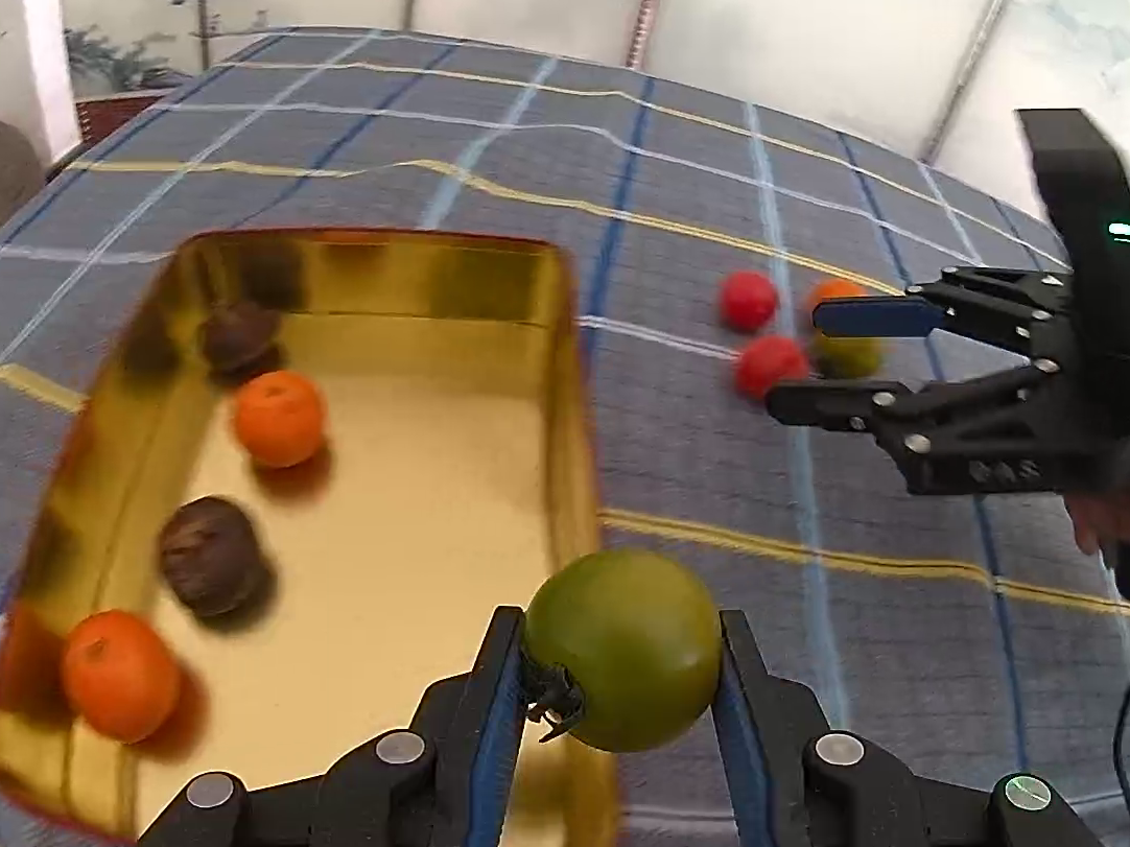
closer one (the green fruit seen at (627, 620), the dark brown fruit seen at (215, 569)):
green fruit
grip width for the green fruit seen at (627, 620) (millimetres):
27
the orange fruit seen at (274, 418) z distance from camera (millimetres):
205
